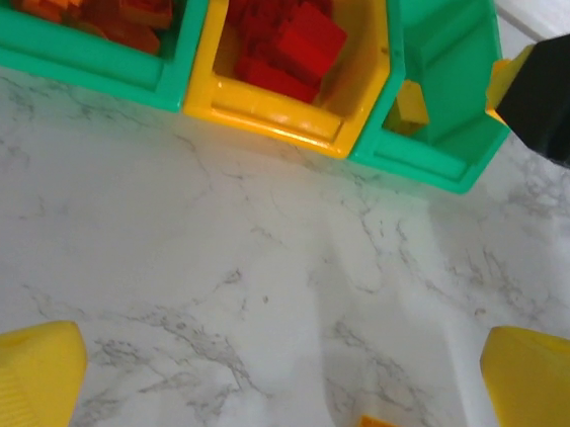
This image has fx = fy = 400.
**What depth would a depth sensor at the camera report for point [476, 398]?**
roughly 315 mm

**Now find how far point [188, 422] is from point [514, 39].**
roughly 566 mm

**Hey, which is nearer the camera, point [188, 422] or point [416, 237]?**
point [188, 422]

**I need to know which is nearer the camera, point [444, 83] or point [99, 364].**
point [99, 364]

